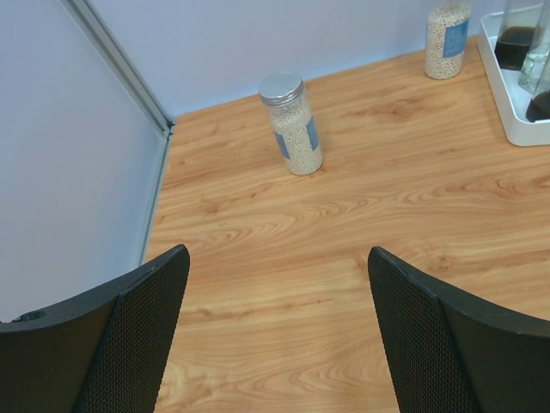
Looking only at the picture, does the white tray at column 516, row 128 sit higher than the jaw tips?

yes

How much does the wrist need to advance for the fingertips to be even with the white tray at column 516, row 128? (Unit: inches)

11 inches

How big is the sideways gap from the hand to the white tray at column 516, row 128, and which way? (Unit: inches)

right: 12 inches

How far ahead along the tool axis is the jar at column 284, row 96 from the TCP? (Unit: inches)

12 inches

